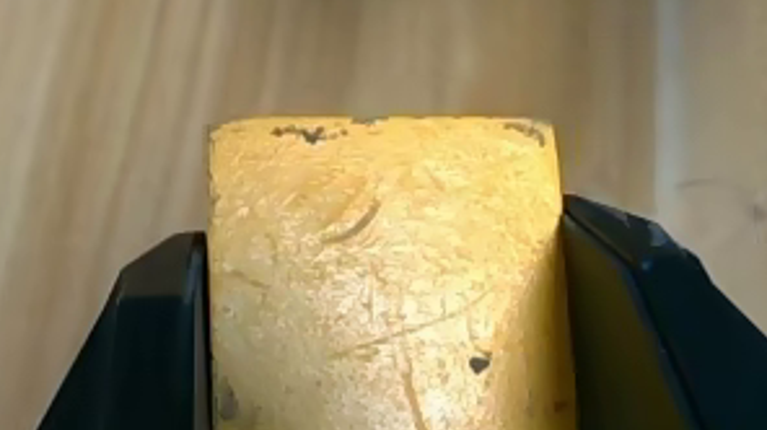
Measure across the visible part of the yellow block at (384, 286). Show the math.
True size ≈ 3.8 cm
Opposite edges: (212, 292), (564, 281)
Size in pixels = √((564 - 212)² + (292 - 281)²) = 352 px
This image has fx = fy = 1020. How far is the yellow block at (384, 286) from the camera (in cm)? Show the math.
Depth = focal length · true size / size in pixels = 1020 · 3.8 / 352 = 11.0 cm
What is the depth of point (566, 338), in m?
0.110
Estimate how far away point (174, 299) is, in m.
0.101
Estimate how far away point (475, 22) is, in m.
0.284
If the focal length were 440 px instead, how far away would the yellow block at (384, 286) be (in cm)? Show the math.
Depth = focal length · true size / size in pixels = 440 · 3.8 / 352 = 4.8 cm
